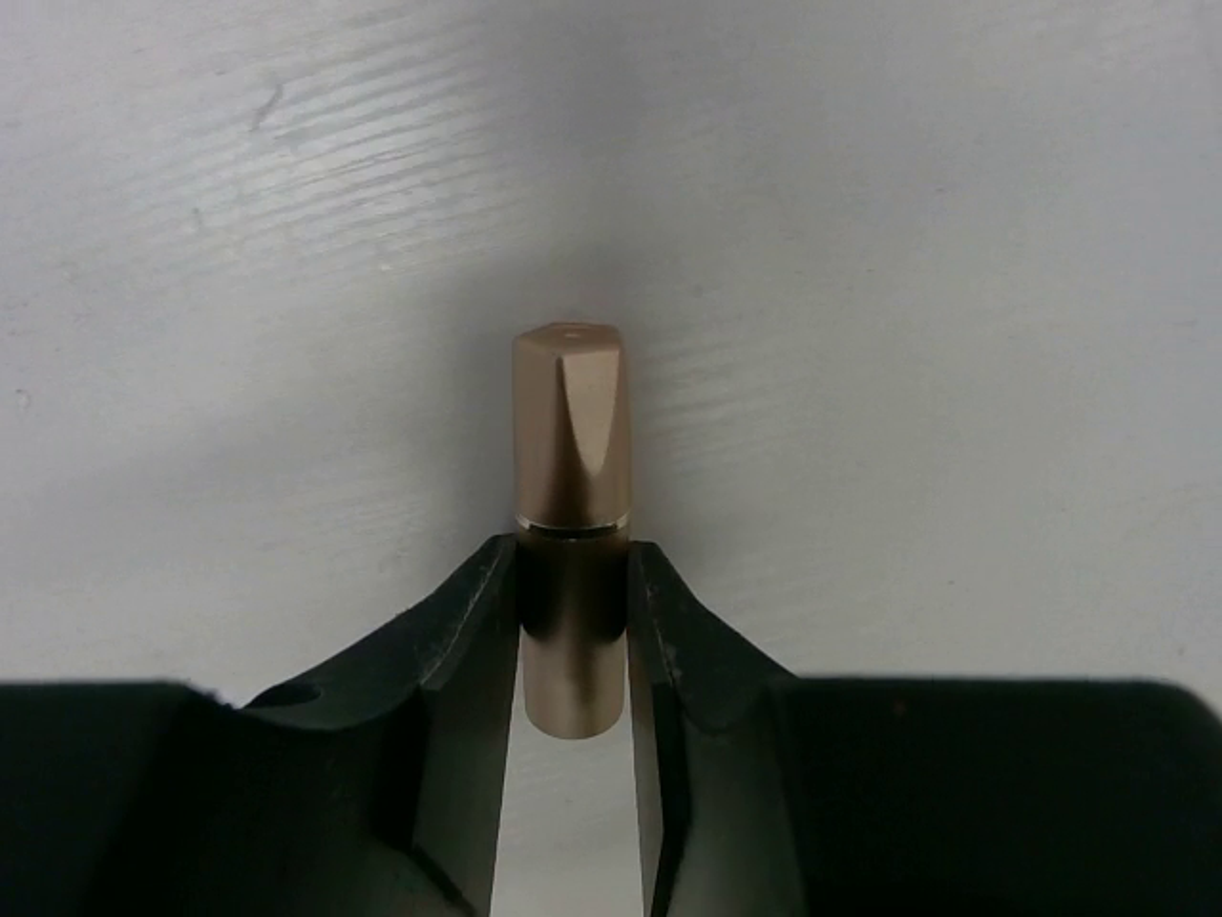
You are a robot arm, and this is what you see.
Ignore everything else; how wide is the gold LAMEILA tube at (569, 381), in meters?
Approximately 0.019 m
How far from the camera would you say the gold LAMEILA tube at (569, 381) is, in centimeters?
Approximately 11.8 cm
